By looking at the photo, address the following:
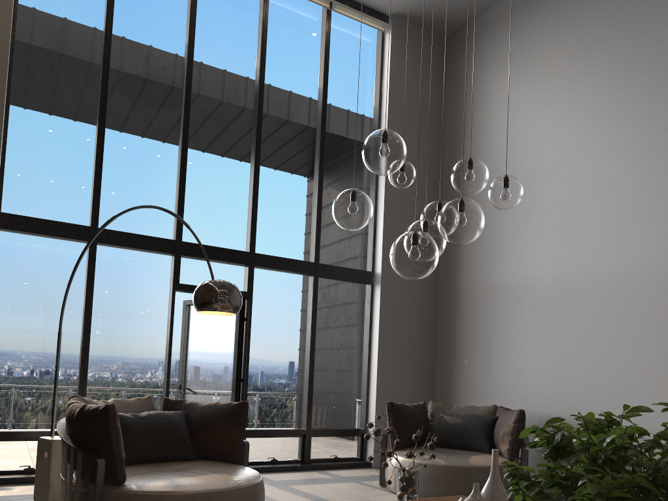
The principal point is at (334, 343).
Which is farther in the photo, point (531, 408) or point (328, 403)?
point (328, 403)

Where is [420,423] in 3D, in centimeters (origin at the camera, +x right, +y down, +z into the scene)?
(93, 86, 615)

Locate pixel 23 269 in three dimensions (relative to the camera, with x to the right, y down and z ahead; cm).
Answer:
(-302, -72, 554)

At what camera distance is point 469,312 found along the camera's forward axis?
727 cm

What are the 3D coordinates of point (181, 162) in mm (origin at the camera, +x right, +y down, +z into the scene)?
(-1673, -1977, 6246)

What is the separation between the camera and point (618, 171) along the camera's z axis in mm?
5610

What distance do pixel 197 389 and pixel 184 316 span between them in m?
0.90

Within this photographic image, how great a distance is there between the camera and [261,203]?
22.4ft

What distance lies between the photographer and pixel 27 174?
558 cm

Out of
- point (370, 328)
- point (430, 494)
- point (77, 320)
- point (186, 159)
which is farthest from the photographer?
point (370, 328)

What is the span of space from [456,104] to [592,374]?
4221 millimetres

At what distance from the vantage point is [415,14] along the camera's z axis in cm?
755

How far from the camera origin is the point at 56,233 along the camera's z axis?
560 cm

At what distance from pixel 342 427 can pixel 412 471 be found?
426cm

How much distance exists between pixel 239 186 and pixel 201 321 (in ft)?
5.45

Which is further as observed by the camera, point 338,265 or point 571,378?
point 338,265

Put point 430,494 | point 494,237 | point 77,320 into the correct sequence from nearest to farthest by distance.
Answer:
point 430,494 → point 77,320 → point 494,237

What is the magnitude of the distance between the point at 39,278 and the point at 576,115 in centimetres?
578

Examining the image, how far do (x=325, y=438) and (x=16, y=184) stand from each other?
4.34 m

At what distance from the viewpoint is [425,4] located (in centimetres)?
735

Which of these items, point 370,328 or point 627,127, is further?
point 370,328

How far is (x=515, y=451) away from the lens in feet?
18.0

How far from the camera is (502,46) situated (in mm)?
7095
